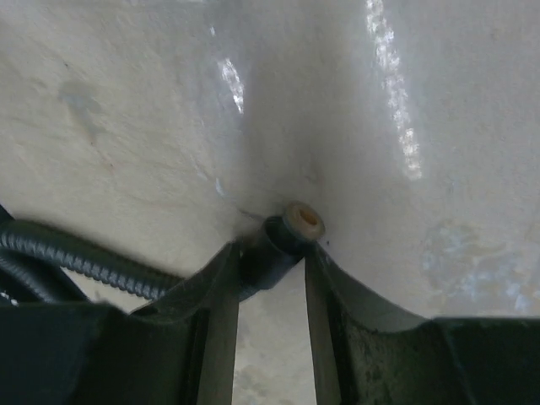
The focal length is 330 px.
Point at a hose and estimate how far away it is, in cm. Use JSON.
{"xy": [32, 240], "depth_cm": 15.6}
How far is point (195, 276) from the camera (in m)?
0.100
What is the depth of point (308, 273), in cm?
13.7
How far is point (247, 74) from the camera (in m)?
0.116
